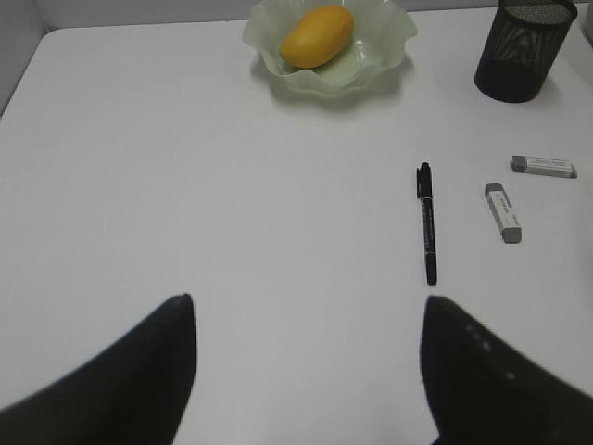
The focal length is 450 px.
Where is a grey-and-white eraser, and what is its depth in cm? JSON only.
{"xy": [498, 203], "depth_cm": 44.1}
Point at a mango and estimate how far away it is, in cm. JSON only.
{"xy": [324, 30], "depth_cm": 56.0}
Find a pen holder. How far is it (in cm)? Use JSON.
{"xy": [530, 28], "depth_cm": 48.0}
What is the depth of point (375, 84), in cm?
57.7
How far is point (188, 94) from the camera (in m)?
0.567
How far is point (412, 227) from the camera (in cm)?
43.4
